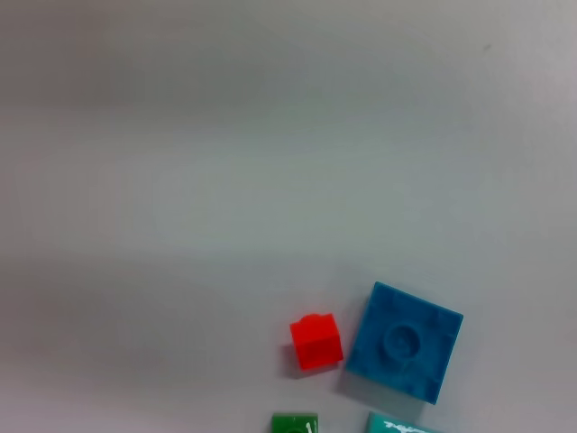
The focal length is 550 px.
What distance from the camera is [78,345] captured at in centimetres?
19.9

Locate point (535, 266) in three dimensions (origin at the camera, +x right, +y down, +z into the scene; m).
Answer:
(0.092, 0.017, 0.201)

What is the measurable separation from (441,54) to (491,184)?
0.06m

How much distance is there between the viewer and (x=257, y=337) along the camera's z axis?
0.649ft

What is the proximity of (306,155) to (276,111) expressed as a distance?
0.072 feet

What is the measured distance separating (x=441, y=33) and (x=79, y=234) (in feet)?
0.53

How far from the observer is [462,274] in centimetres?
20.1

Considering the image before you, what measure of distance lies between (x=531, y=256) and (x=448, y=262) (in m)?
0.03

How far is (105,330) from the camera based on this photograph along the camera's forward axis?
20.0 cm

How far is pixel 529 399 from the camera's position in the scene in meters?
0.19

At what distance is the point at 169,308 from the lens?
0.659 ft

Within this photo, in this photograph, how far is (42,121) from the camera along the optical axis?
0.22m

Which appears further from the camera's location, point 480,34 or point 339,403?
point 480,34

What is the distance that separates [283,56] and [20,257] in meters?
0.13

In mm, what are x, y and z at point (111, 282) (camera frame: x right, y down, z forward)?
(-63, 23, 204)

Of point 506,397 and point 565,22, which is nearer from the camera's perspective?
point 506,397

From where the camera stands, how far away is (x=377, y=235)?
20.5 cm

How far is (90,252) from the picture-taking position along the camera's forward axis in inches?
8.14

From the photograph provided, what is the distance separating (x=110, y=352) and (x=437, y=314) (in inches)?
4.57

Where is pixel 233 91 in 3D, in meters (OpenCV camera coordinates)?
(-0.020, -0.052, 0.221)
